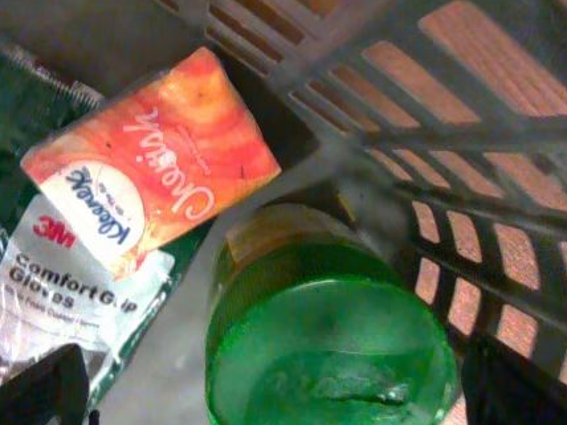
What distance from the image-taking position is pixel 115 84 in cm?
15.1

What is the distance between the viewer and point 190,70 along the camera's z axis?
4.94 inches

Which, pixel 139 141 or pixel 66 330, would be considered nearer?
pixel 139 141

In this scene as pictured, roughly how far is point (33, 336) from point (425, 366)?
129 mm

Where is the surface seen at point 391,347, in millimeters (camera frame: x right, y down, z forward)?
(24, 31, 98)

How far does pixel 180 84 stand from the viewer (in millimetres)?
126

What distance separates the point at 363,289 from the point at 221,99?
0.236 feet

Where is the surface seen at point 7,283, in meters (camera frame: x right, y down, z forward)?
(-0.094, 0.024, 0.141)

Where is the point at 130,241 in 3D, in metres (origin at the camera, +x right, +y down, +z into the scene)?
(-0.047, 0.009, 0.130)

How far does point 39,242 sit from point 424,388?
126mm

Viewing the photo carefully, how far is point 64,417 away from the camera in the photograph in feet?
0.27

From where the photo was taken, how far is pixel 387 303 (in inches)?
3.82

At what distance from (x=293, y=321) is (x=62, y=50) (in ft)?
0.41

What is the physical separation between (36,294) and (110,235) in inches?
1.62

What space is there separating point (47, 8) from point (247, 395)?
142 mm

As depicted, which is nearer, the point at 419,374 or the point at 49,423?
the point at 49,423

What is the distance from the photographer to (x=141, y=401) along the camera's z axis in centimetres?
18.6

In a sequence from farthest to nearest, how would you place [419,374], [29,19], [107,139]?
[29,19], [107,139], [419,374]

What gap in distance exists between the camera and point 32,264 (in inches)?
5.56

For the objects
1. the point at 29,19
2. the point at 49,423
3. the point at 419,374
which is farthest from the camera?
the point at 29,19

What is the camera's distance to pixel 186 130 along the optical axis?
0.13 metres

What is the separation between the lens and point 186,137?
5.09 inches
